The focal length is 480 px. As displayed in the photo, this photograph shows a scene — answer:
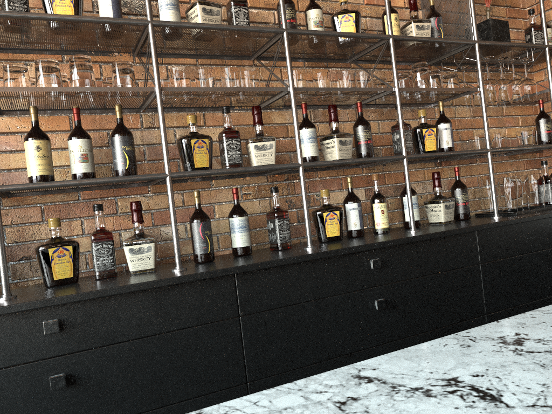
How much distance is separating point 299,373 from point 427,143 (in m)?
1.36

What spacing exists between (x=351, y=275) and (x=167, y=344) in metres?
0.77

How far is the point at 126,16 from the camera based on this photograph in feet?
6.86

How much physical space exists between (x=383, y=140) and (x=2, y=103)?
184 centimetres

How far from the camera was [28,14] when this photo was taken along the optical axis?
1592 millimetres

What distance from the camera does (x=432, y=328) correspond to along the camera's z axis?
83.5 inches

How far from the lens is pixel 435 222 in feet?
8.21

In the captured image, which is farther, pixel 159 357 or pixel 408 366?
pixel 159 357

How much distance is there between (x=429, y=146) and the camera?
2488mm

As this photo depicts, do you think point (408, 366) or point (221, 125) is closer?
point (408, 366)

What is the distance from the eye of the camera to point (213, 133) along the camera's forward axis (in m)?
2.24

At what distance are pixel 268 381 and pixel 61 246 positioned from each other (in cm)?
90

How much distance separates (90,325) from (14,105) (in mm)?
910

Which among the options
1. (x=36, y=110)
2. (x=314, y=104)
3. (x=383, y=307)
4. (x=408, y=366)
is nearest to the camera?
(x=408, y=366)

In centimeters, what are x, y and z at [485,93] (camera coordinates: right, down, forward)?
(114, -62, 260)

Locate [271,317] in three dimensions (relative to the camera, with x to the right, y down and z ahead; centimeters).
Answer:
(-2, 41, 179)

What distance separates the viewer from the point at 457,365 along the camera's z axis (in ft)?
1.74

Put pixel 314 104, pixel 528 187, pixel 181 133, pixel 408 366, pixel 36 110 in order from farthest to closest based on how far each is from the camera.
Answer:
pixel 528 187, pixel 314 104, pixel 181 133, pixel 36 110, pixel 408 366

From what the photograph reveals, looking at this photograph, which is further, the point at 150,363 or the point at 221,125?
the point at 221,125

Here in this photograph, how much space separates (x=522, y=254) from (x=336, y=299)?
43.5 inches

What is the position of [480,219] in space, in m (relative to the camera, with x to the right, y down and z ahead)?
(1.10, 0.07, 2.57)

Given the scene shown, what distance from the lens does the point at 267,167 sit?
1941mm

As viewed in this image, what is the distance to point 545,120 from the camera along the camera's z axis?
2905 millimetres
